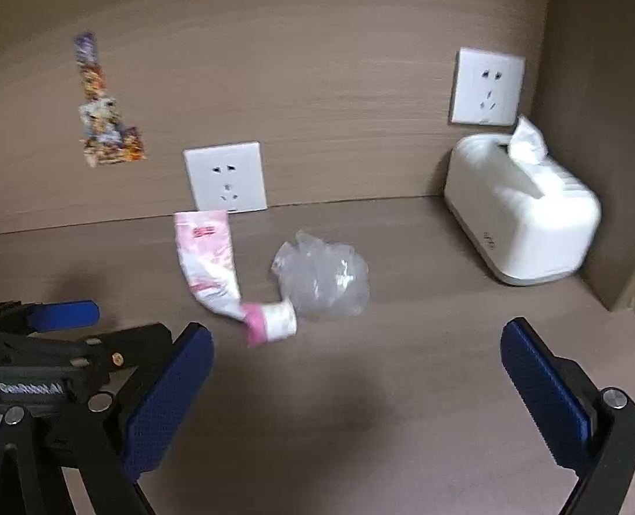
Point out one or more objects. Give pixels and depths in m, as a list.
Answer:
- white tissue box [523, 218]: 0.258 m
- brown wood-grain wall [299, 20]: 0.287 m

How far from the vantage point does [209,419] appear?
0.23 metres

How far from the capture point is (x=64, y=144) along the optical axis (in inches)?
13.64

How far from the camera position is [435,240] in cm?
36.1

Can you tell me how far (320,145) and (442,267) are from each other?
183 millimetres

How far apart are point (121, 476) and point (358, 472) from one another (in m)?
0.18

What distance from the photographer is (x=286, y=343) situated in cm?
27.7

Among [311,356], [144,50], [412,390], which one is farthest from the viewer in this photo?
[144,50]

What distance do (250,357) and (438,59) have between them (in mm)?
338

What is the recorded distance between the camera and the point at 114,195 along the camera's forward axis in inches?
15.70

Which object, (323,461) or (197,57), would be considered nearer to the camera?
(323,461)

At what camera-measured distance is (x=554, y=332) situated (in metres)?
0.26

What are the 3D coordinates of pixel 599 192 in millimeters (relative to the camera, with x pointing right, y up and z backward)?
(268, 58, -260)

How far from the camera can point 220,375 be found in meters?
0.26

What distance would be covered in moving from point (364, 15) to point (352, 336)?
29.6cm

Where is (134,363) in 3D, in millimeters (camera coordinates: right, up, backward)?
(-84, -49, -143)

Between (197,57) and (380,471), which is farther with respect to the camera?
(197,57)

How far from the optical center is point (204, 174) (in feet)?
1.25
